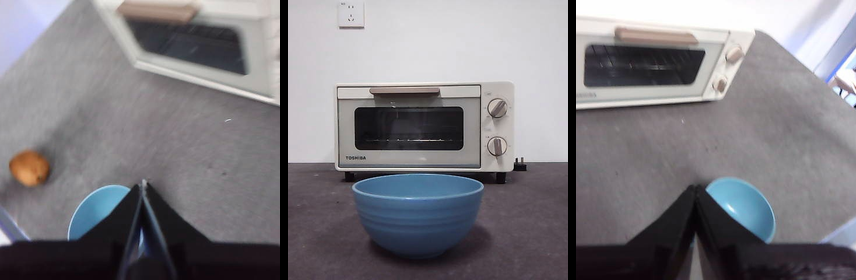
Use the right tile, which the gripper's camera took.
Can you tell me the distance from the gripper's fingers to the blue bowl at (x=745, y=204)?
around 36.1 cm
